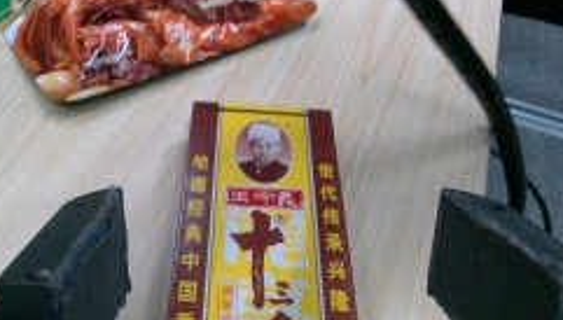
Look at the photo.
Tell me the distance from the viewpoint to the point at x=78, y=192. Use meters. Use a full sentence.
In camera coordinates, the point at x=78, y=192 has a depth of 0.201 metres.
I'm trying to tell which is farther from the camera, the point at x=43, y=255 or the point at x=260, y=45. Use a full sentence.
Of the point at x=43, y=255 and the point at x=260, y=45, the more distant from the viewpoint is the point at x=260, y=45.
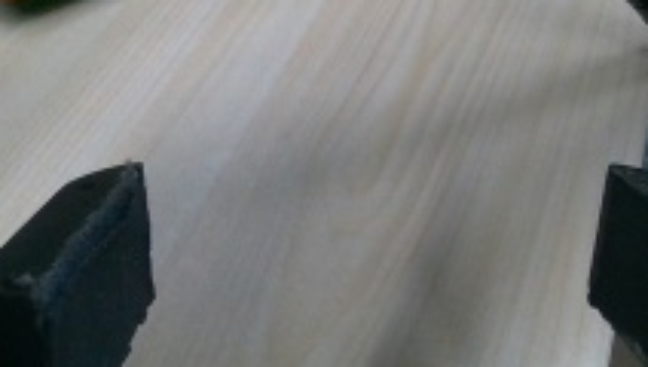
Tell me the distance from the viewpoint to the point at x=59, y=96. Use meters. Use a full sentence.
In camera coordinates, the point at x=59, y=96 has a depth of 0.189 metres.
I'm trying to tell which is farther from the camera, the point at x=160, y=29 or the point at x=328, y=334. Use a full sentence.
Of the point at x=160, y=29 and the point at x=328, y=334, the more distant from the viewpoint is the point at x=160, y=29.
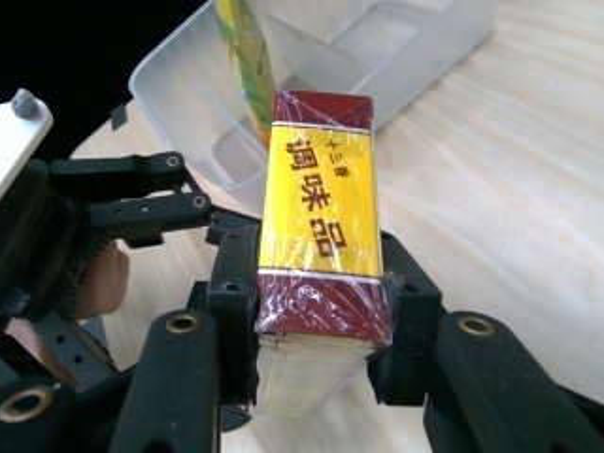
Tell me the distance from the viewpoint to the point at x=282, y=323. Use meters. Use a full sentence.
In camera coordinates, the point at x=282, y=323 has a depth of 0.072 metres.
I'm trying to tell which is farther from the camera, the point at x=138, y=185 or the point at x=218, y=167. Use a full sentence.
Of the point at x=138, y=185 and the point at x=218, y=167, the more distant from the viewpoint is the point at x=218, y=167.
